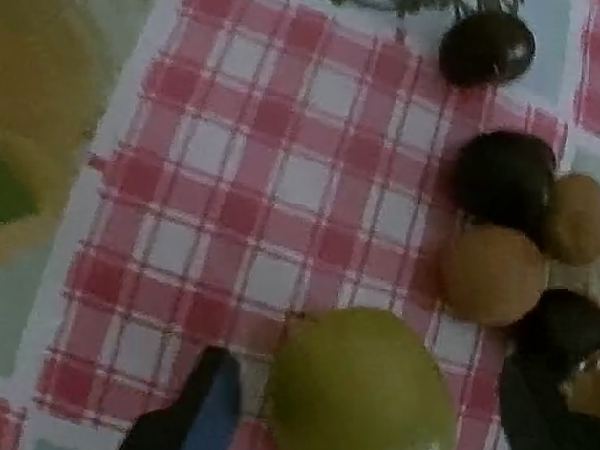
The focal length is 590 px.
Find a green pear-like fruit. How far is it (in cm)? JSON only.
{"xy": [361, 417], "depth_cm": 11.1}
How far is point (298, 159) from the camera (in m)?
0.151
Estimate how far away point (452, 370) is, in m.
0.155
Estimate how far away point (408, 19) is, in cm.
16.9
